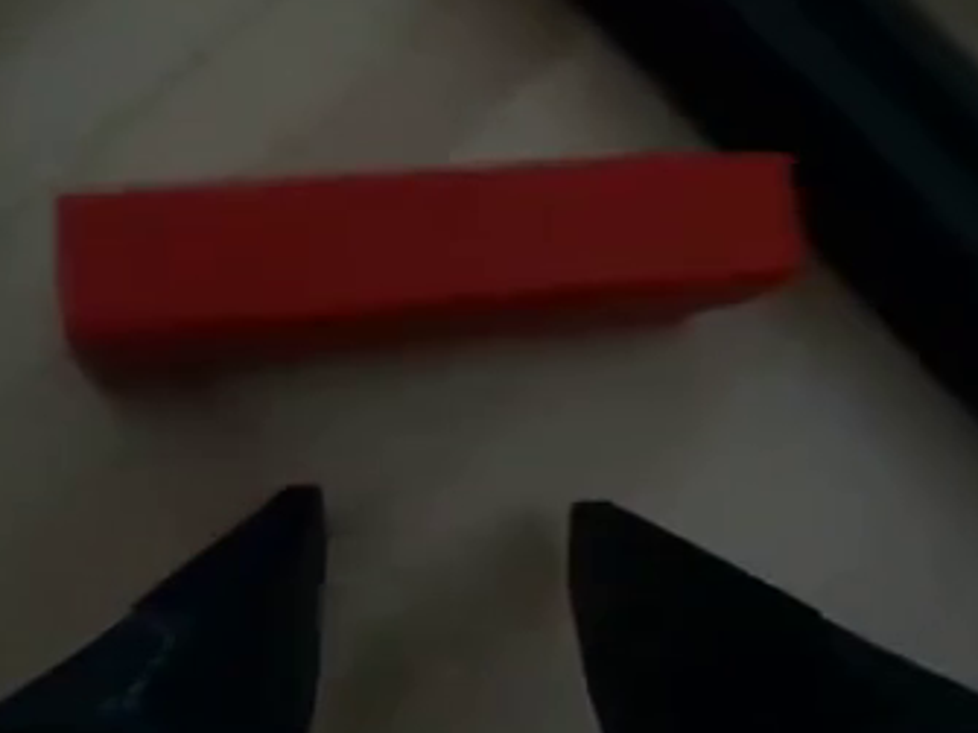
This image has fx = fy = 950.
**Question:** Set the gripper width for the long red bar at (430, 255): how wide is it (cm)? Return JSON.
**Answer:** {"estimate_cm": 1.8}

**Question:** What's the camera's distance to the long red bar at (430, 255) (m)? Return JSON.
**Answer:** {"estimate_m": 0.100}

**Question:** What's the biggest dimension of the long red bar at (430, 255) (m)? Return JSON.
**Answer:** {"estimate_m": 0.081}

